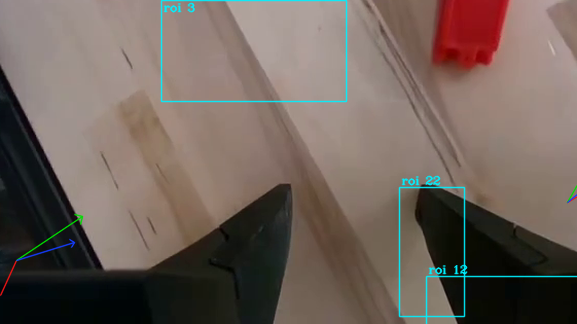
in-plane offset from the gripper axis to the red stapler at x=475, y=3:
Right: 0.029 meters, up: 0.059 meters
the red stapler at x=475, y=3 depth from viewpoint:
0.091 meters
